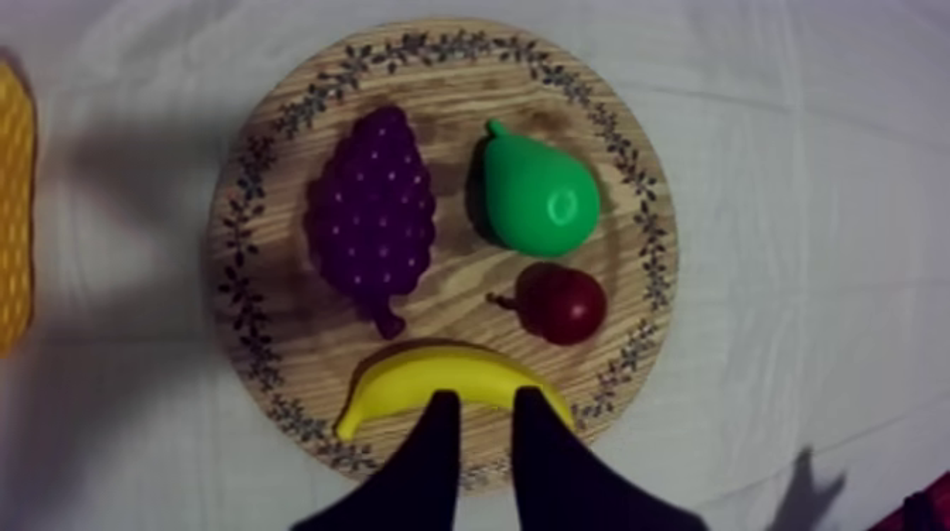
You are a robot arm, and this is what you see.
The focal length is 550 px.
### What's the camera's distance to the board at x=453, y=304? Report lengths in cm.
The depth is 36.7cm.

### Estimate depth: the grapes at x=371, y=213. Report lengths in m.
0.308m from the camera.

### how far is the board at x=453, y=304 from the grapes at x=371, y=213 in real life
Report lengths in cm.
Straight line: 9.2cm.

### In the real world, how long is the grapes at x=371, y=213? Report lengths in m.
It measures roughly 0.128m.

